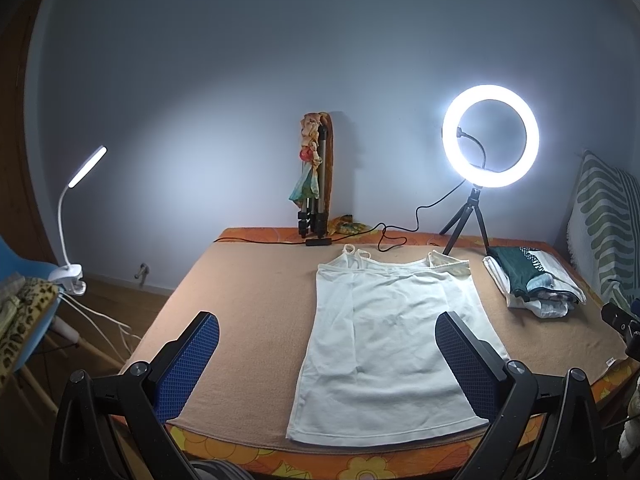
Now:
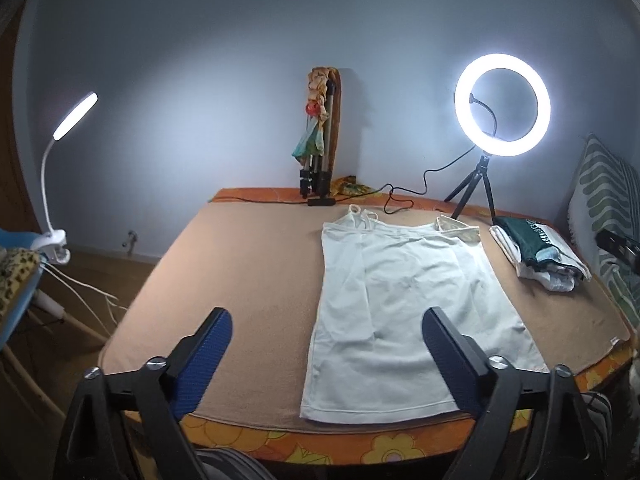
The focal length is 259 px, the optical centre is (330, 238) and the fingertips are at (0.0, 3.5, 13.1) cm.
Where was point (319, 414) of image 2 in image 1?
[302, 436]
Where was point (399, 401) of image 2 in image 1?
[375, 428]
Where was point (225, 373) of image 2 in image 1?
[226, 399]
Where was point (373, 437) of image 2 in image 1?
[349, 458]
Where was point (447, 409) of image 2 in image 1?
[420, 437]
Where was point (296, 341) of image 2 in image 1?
[286, 373]
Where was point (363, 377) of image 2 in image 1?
[344, 406]
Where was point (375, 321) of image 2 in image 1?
[359, 357]
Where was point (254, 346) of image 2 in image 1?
[250, 377]
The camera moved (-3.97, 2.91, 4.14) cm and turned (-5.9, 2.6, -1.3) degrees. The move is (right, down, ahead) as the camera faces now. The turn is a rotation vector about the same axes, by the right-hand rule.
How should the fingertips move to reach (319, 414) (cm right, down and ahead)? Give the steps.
Same point in image 1: (302, 436)
Lens distortion: too large to triangulate
Estimated depth ≈ 23.2 cm
Right of the camera ≈ -1.1 cm
Down from the camera ≈ 18.9 cm
Offset = (right, down, depth) − fingertips = (-1.1, 18.9, 23.2) − (0.0, 3.5, 13.1) = (-1.1, 15.4, 10.1) cm
Between the fingers? no
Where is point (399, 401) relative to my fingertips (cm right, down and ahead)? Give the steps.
Same point in image 1: (375, 428)
Lens distortion: too large to triangulate
Estimated depth ≈ 24.9 cm
Right of the camera ≈ 8.1 cm
Down from the camera ≈ 18.8 cm
Offset = (right, down, depth) − fingertips = (8.1, 18.8, 24.9) − (0.0, 3.5, 13.1) = (8.1, 15.3, 11.8) cm
Between the fingers? no
